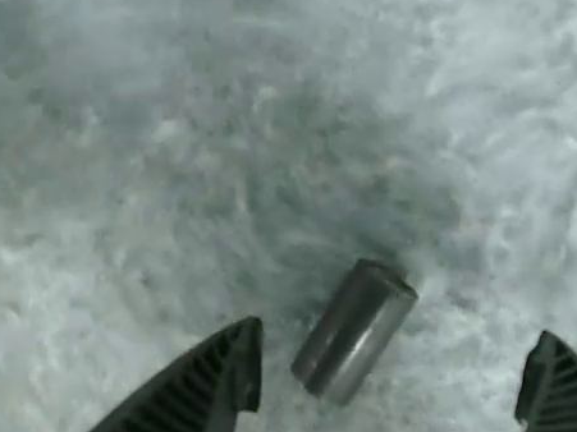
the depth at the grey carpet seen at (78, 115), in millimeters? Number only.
181
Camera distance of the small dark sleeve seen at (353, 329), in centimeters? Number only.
14.3
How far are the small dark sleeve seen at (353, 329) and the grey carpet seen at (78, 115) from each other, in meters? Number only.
0.107
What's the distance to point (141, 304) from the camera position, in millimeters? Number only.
174
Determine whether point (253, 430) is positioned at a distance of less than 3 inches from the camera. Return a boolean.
False
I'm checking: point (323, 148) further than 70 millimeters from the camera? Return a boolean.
True
